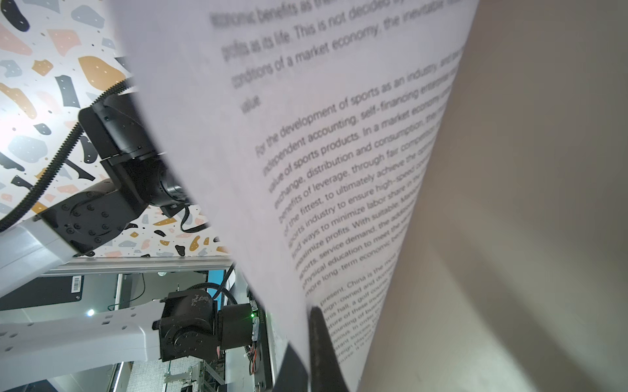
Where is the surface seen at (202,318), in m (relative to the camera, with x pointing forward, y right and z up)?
(0.327, -0.159, -0.174)

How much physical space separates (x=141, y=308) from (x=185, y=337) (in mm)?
79

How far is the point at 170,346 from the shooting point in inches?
12.41

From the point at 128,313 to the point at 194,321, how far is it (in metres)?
0.09

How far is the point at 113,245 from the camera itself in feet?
1.99

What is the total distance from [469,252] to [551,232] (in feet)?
0.09

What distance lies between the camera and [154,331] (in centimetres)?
30.6

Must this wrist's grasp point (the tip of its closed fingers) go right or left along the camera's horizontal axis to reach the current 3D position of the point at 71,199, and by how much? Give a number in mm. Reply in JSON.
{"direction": "left", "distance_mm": 255}

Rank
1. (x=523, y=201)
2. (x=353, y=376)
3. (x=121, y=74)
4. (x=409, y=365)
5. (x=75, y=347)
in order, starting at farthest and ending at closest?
(x=121, y=74) → (x=75, y=347) → (x=353, y=376) → (x=409, y=365) → (x=523, y=201)

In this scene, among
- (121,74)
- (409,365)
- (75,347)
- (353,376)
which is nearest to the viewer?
(409,365)

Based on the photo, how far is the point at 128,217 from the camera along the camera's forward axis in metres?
0.25

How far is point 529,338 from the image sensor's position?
0.07m

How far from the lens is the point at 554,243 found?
71 mm

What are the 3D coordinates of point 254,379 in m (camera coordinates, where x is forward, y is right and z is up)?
(0.361, -0.090, -0.286)

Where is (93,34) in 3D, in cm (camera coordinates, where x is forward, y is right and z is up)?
(36.2, -35.6, 24.7)

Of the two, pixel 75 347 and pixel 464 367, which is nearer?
pixel 464 367

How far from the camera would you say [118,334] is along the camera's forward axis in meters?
0.29

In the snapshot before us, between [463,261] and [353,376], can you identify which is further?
[353,376]

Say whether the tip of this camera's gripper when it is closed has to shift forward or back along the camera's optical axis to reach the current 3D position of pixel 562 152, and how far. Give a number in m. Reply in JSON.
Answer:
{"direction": "back", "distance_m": 0.023}

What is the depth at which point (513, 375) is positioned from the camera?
0.256 ft

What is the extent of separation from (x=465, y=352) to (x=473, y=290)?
0.98 inches

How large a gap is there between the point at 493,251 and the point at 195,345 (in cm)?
38.9

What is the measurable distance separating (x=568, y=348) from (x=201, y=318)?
1.231ft

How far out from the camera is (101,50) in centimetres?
37.7

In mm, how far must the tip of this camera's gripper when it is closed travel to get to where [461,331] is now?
67

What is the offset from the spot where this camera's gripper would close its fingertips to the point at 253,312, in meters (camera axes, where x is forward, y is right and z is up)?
(0.285, -0.096, -0.141)

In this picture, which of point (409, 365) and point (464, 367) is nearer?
point (464, 367)
